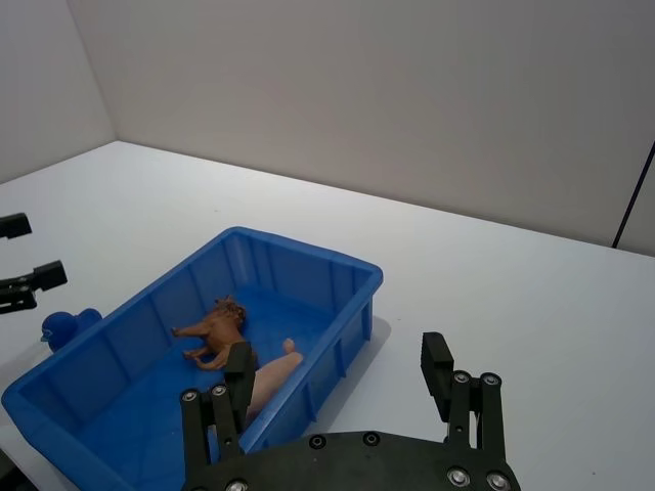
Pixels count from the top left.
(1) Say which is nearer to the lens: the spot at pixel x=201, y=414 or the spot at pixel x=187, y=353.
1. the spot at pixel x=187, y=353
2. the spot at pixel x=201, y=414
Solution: 2
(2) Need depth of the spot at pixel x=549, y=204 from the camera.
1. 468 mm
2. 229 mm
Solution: 1
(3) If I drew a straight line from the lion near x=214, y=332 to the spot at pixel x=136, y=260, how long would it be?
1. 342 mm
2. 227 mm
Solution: 2
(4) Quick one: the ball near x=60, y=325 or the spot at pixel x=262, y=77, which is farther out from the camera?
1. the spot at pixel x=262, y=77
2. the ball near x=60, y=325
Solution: 1
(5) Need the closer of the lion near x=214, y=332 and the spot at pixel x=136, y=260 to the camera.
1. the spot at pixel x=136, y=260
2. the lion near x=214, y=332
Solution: 2
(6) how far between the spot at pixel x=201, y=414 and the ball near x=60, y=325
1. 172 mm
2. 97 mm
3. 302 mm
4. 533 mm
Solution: 3
